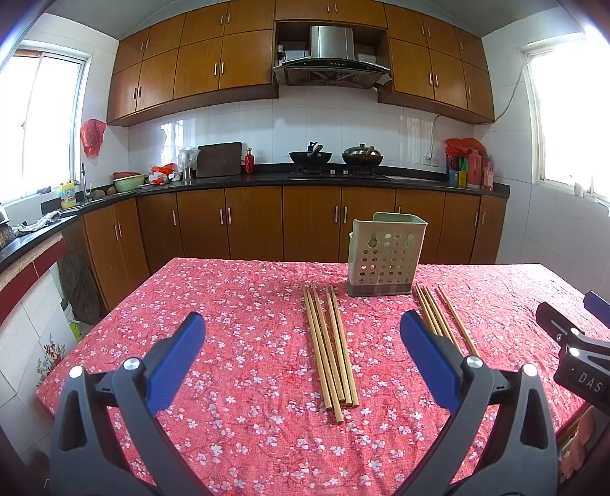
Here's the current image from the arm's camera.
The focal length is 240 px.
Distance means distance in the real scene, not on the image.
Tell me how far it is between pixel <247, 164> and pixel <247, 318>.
1.758 metres
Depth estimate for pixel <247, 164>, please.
1.859 metres
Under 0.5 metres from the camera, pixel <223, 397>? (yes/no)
yes
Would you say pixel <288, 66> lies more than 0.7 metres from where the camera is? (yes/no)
yes
